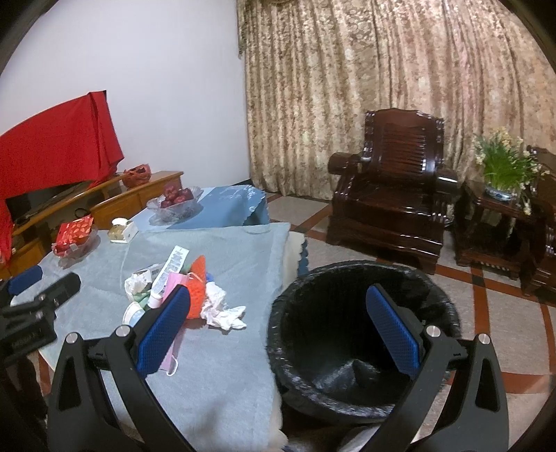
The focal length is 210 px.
> How much distance separates the camera from the point at (207, 179) (m)?
2.25 m
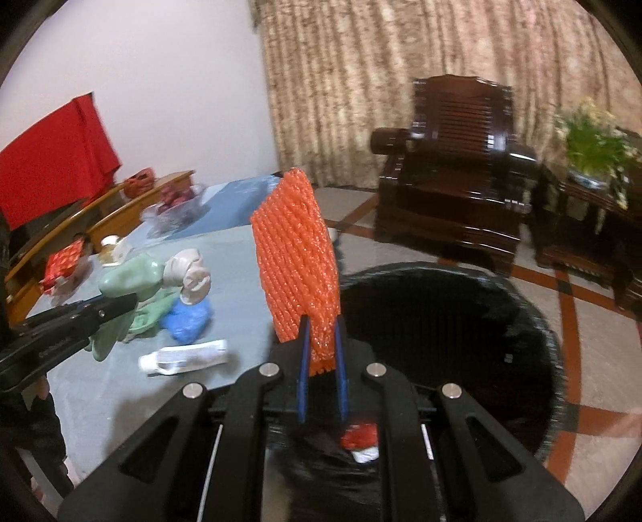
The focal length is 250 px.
> How much distance separates the camera from the point at (301, 115) (m)?
2.05 m
